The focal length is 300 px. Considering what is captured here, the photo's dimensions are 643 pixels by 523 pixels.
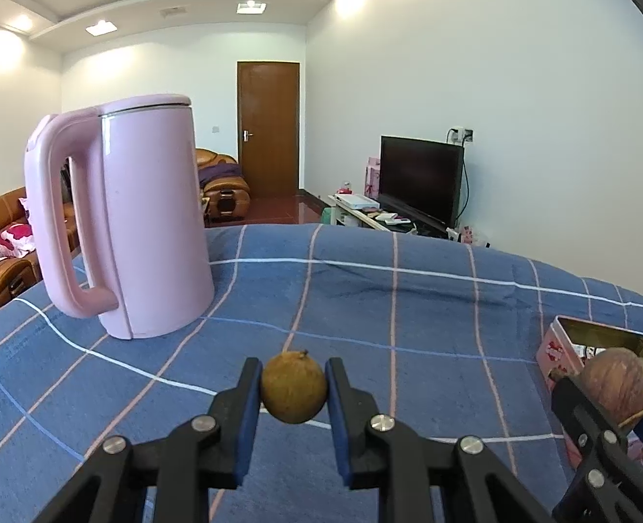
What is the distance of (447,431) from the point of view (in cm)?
16.9

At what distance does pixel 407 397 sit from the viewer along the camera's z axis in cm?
19.9

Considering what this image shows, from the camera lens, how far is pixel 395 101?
2.005m

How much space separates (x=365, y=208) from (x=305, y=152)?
8.129 feet

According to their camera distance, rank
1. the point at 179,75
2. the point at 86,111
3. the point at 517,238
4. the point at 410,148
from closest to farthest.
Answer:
the point at 86,111, the point at 517,238, the point at 410,148, the point at 179,75

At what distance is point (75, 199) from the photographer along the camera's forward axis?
0.179 meters

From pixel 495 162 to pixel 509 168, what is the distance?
0.294 feet

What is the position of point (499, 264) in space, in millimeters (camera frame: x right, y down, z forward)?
(206, -2, 300)

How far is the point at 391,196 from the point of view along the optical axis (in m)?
1.982

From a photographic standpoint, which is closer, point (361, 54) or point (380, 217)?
point (380, 217)

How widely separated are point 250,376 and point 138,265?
17.6 cm

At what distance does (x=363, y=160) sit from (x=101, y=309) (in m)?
2.666

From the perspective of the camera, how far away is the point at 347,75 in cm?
262.6

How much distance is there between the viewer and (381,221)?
1.811 metres

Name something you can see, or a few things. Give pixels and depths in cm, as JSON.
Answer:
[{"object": "small round rough-skinned longan", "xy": [294, 386], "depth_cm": 10.2}]

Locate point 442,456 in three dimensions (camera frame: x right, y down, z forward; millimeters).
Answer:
(35, 52, 64)

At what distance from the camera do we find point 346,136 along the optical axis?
2.863 m

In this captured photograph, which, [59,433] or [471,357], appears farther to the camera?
[471,357]
